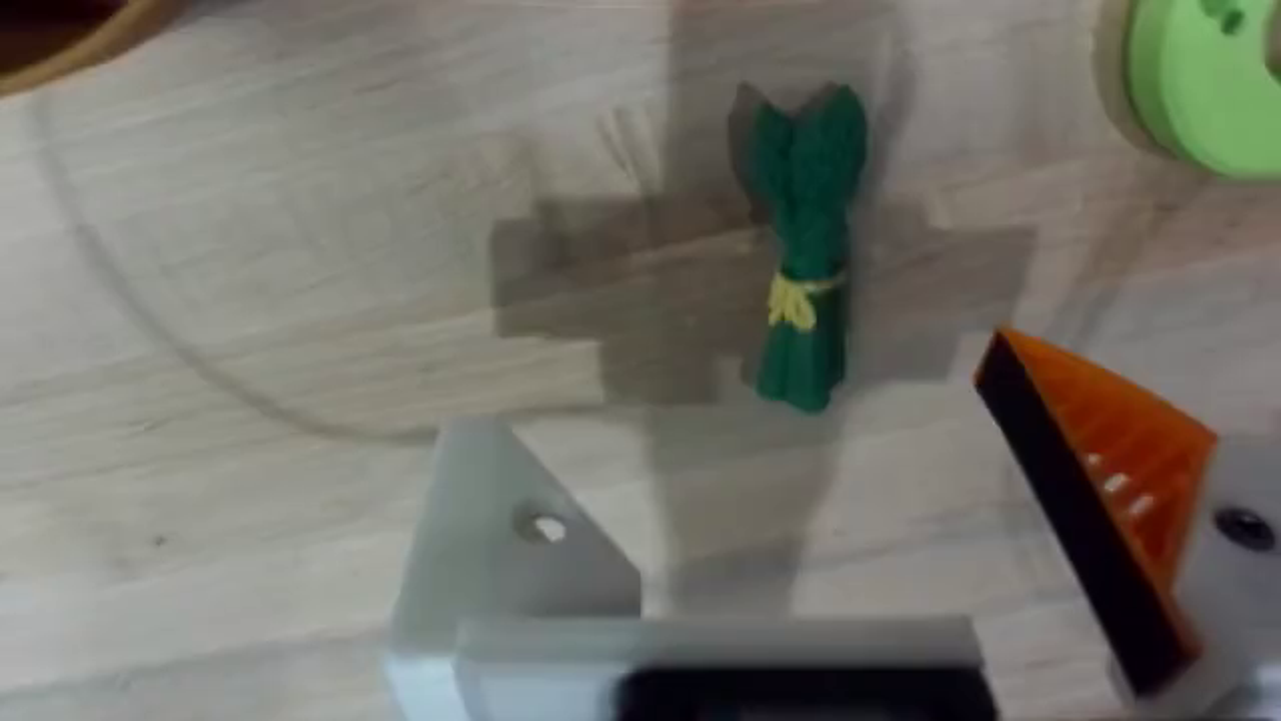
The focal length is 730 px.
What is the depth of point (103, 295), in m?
0.233
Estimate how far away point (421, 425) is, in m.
0.253
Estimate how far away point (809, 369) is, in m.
0.230
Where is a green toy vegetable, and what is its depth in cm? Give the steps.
Position in the image: (805, 239)
Edge pixels: (802, 107), (802, 409)
Size in pixels = 409 − 107 = 302 px
Real size ≈ 9.5 cm
Depth = focal length × real size / size in pixels = 730 × 9.5 / 302 = 23.0 cm
